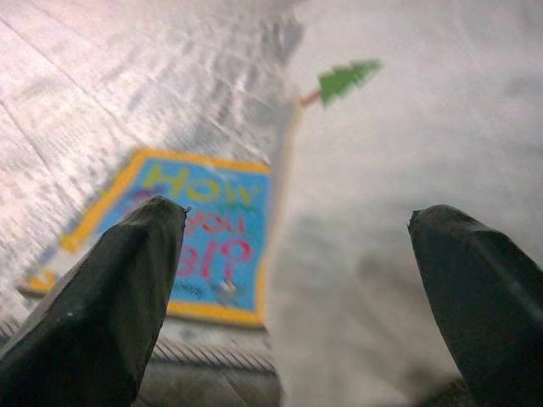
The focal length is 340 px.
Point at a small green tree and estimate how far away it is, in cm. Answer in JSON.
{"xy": [348, 80], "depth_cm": 23.2}
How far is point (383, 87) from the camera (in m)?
0.210
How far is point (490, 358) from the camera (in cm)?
6.9
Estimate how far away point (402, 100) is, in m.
0.198
